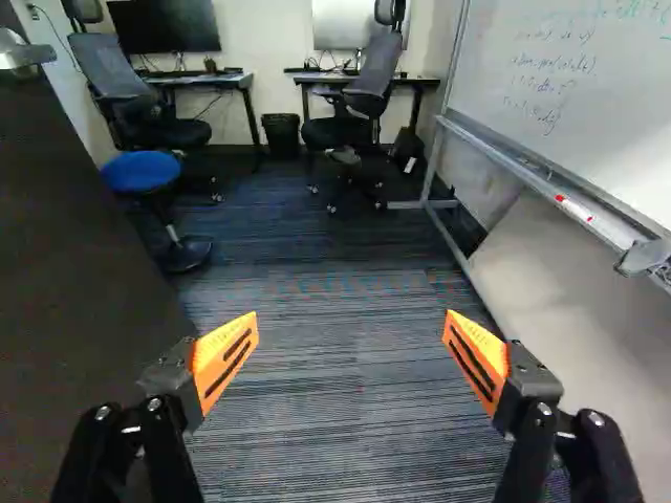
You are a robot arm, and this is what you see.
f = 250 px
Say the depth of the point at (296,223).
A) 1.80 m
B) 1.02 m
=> A) 1.80 m
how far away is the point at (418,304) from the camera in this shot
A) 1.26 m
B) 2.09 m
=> A) 1.26 m
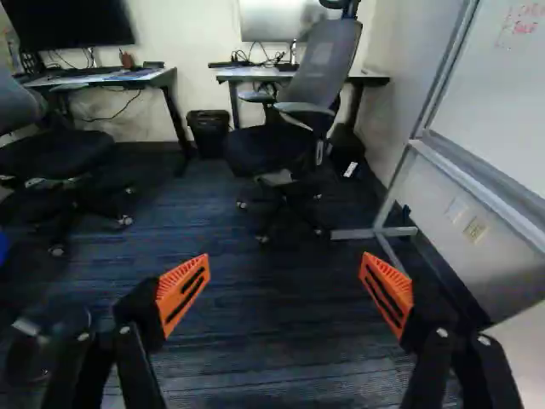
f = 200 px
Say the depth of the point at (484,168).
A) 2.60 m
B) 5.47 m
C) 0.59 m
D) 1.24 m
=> C) 0.59 m
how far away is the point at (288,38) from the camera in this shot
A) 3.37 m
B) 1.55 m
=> B) 1.55 m
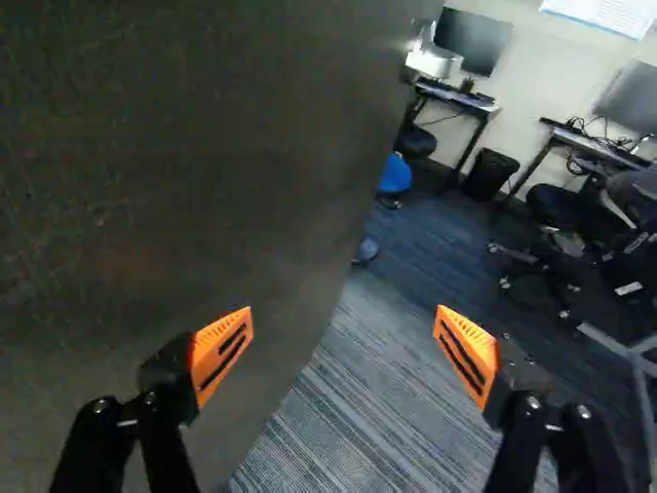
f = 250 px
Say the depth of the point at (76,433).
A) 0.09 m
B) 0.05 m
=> A) 0.09 m
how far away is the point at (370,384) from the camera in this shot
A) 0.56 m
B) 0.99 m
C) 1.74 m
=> B) 0.99 m
